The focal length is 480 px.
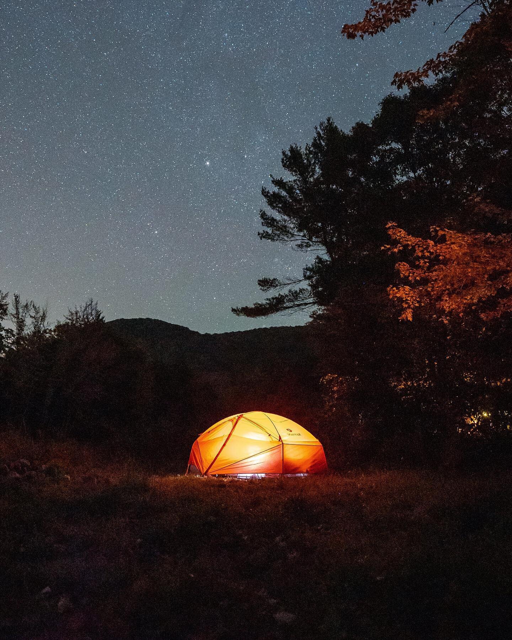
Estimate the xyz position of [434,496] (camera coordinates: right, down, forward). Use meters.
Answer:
(2.68, 2.66, 7.27)

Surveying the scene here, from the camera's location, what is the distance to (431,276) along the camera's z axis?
10211 millimetres

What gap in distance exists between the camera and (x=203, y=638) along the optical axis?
384 centimetres

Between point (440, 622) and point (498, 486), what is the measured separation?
15.5ft

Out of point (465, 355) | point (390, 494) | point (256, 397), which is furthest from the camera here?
point (256, 397)

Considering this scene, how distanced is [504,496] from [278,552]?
3641mm

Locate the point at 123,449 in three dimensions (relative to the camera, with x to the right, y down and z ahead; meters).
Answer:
(-4.61, 4.51, 16.73)

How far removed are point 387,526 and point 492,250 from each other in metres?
5.75

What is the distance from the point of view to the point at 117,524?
639 centimetres

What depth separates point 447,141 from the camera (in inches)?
703

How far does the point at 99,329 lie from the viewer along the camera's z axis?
802 inches

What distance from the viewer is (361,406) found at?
13.7 meters

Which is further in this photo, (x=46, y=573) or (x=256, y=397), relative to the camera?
(x=256, y=397)

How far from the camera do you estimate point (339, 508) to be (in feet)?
24.0

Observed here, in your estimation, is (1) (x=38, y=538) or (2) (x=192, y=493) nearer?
(1) (x=38, y=538)

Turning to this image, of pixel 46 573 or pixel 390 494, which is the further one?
pixel 390 494

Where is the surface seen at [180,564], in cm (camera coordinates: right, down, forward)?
(-81, 261, 515)

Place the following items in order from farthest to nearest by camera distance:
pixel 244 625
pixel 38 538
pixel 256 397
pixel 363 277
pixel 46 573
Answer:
pixel 256 397, pixel 363 277, pixel 38 538, pixel 46 573, pixel 244 625

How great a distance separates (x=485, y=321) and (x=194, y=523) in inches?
305

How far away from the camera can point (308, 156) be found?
22891 mm

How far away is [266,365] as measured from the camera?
1303 inches

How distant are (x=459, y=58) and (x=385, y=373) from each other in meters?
7.45

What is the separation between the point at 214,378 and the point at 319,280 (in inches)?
770
